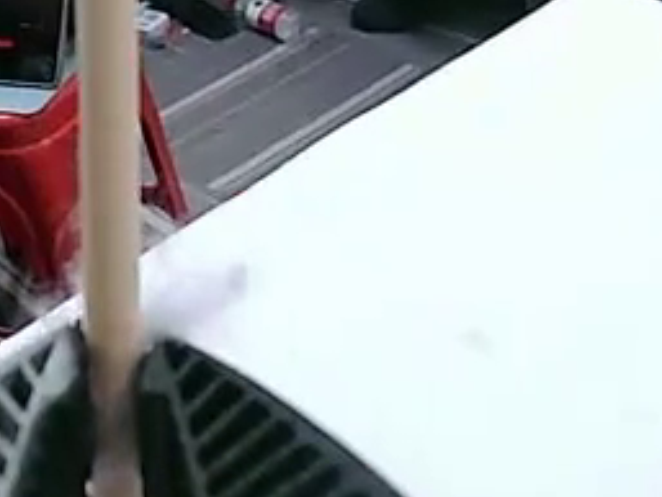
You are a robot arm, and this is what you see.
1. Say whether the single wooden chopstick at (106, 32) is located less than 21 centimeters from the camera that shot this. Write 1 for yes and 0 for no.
1
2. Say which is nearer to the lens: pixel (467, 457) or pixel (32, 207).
Pixel (467, 457) is closer to the camera.
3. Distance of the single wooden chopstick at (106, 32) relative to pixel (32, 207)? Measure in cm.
My estimate is 125 centimeters.
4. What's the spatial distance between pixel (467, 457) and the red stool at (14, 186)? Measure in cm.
About 93 centimeters apart.
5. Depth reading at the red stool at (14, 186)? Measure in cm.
It's 130 centimeters away.
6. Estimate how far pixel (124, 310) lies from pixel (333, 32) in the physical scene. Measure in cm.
About 213 centimeters apart.
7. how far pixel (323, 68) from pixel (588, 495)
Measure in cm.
About 171 centimeters, straight-line.
